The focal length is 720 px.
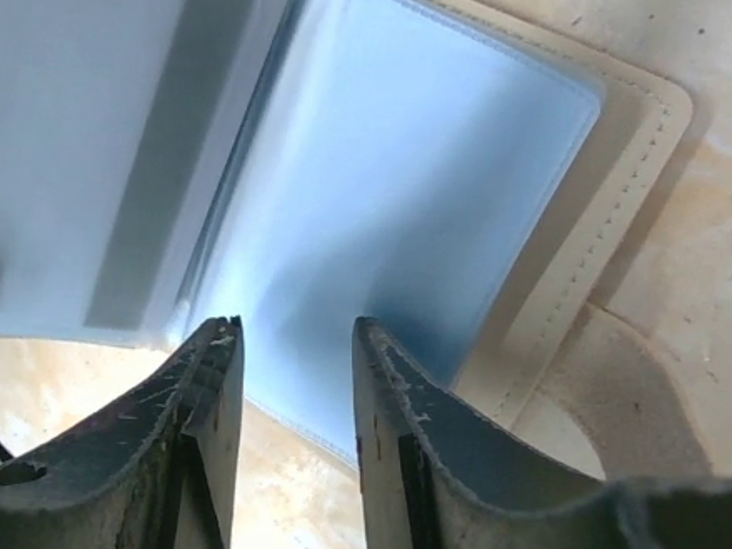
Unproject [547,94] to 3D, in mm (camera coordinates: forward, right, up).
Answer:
(126, 31, 31)

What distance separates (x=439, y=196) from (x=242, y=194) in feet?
0.150

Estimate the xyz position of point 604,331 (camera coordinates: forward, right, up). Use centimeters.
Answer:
(13.7, 4.4, -1.0)

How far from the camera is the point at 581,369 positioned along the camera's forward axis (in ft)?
0.463

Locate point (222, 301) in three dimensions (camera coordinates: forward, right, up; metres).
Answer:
(0.168, -0.034, -0.006)

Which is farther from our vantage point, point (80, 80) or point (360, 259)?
point (360, 259)

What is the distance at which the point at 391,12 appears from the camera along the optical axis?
133 millimetres

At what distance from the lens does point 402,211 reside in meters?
0.140

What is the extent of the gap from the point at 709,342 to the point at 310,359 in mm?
78

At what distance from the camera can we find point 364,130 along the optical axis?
0.457ft

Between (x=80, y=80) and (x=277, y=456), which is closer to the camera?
(x=80, y=80)

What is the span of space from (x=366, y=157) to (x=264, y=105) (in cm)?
2.5

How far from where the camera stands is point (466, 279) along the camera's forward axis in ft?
0.461

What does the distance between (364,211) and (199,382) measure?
0.177ft

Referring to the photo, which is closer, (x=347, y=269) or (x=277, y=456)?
(x=347, y=269)

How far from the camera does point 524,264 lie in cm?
14.0

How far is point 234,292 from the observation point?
0.166m

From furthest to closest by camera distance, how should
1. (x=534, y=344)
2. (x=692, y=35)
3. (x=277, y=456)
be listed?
(x=277, y=456)
(x=534, y=344)
(x=692, y=35)

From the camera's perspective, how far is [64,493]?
64mm

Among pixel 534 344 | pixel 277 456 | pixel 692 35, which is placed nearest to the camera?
pixel 692 35

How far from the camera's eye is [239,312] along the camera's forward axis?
0.545ft
